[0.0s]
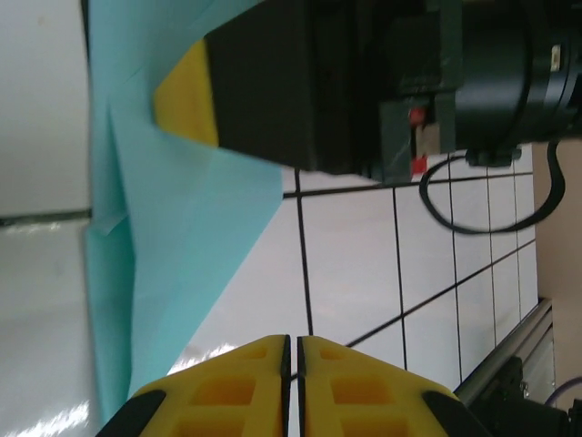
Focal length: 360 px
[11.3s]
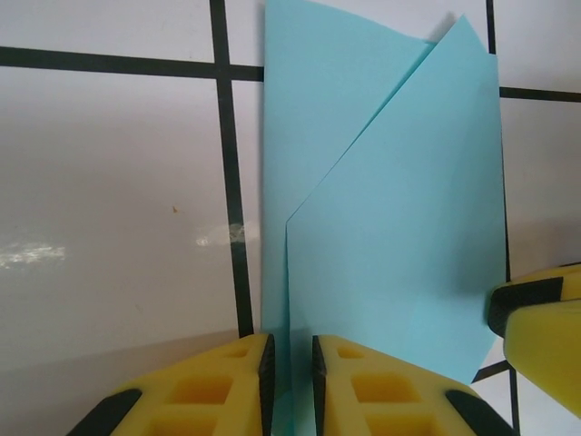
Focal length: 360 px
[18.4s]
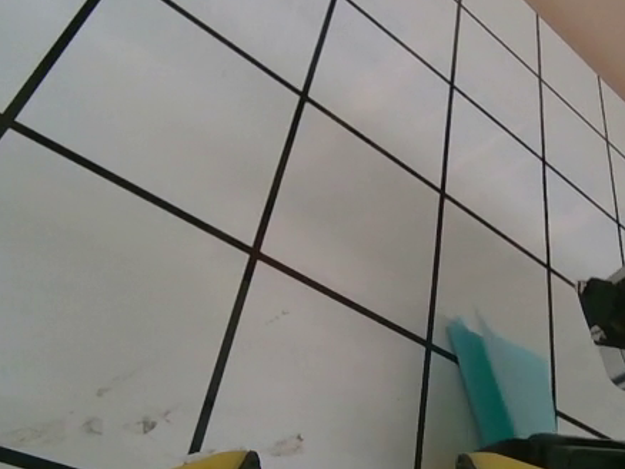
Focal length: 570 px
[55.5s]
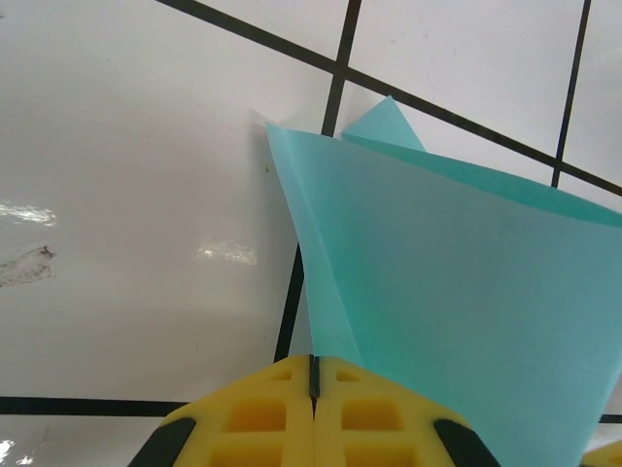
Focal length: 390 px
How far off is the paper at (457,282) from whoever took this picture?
around 12.9 cm
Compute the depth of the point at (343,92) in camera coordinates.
around 11.3 cm
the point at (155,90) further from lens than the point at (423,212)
no
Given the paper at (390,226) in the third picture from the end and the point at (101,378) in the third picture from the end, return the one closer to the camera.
the point at (101,378) in the third picture from the end
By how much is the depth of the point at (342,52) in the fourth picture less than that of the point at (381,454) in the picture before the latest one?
11.7 cm
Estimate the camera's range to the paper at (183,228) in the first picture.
around 15.6 cm
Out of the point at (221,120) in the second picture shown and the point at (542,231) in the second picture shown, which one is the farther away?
the point at (542,231) in the second picture shown
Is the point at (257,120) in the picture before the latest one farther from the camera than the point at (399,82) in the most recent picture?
yes
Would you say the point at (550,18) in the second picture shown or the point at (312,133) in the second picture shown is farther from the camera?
the point at (550,18) in the second picture shown
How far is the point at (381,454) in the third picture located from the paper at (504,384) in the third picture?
around 9.7 cm
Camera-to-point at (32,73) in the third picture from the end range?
around 7.4 cm
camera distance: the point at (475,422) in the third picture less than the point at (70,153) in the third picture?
no
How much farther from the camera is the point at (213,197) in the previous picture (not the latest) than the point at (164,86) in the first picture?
10.2 cm
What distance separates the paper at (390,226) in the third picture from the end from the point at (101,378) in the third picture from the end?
around 8.6 cm
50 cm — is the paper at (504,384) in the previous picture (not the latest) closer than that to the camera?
yes
